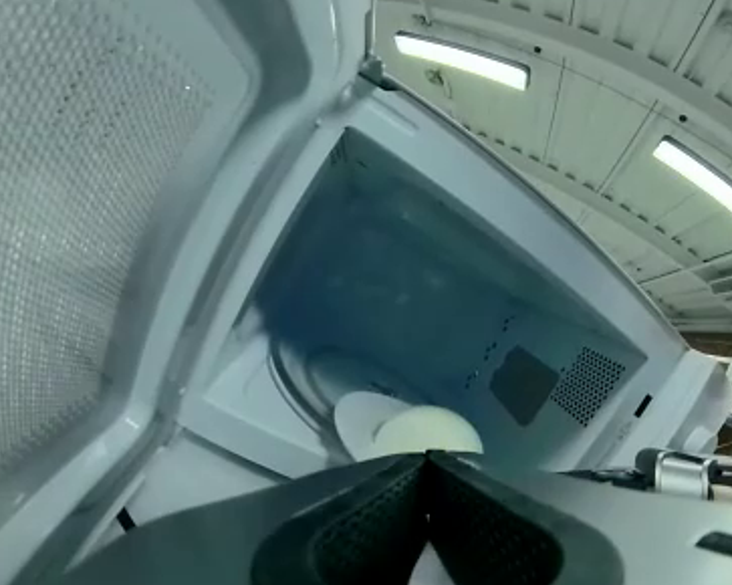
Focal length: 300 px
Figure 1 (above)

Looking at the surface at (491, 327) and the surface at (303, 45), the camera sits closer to the surface at (303, 45).
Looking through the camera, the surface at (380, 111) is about 152 mm away.
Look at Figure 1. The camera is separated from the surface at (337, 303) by 426 mm.
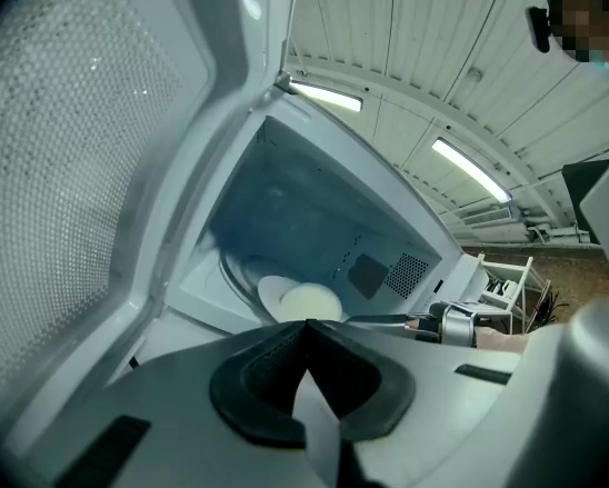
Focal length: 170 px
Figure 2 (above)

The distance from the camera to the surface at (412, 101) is 1343 mm.
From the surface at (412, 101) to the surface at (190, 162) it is 2382 mm.
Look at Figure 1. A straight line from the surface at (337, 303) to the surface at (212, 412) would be 259 mm long.
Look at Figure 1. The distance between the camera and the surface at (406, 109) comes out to 152 mm.
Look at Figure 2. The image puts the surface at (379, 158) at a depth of 147 mm.
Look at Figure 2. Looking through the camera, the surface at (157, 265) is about 96 mm away.
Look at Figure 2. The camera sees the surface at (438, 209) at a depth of 3321 mm.
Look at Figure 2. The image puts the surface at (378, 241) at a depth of 358 mm.
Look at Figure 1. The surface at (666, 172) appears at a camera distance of 1801 mm.
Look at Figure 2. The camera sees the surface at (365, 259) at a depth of 373 mm.
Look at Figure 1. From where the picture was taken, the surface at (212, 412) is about 181 mm away.
